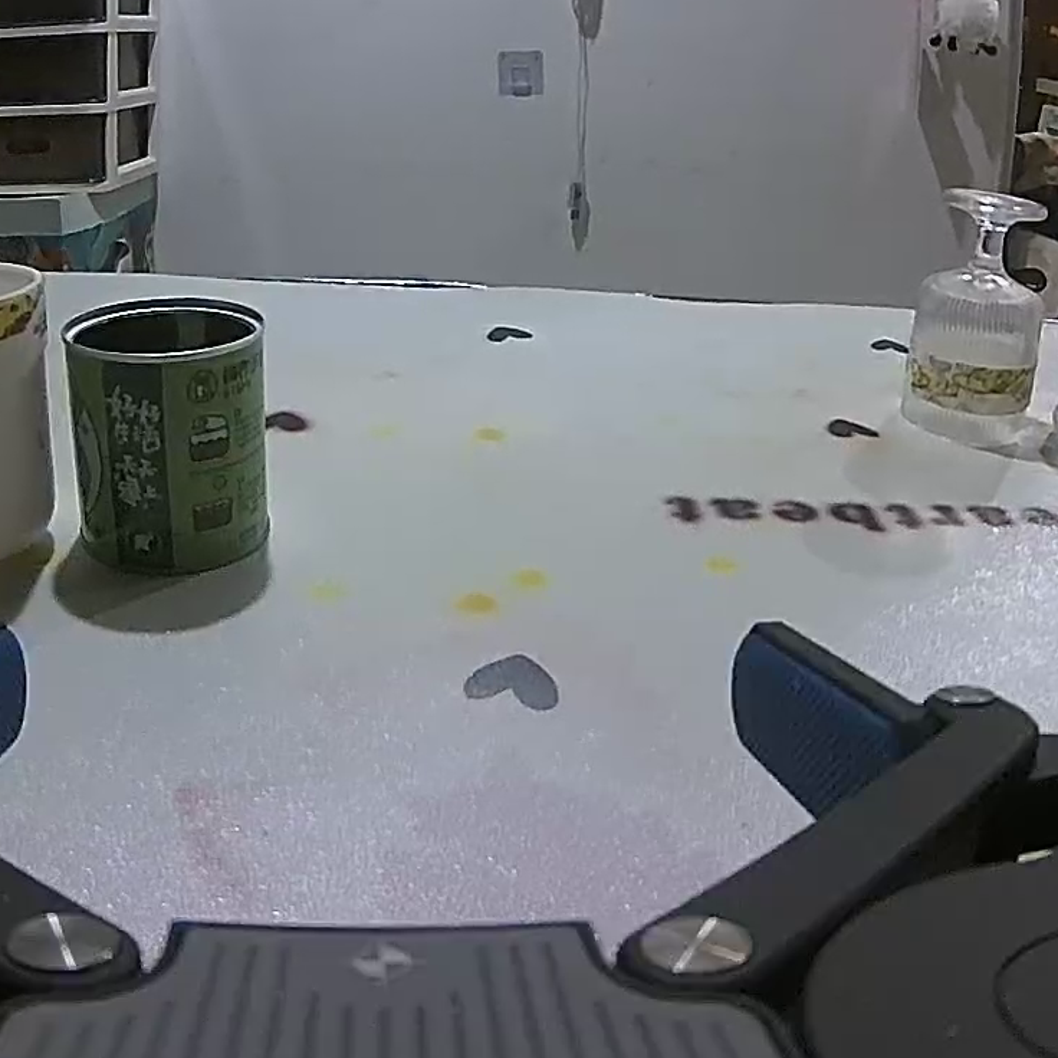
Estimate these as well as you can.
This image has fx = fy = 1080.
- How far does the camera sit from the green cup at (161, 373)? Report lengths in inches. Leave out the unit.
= 13.7
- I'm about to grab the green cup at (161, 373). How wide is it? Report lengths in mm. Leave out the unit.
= 67
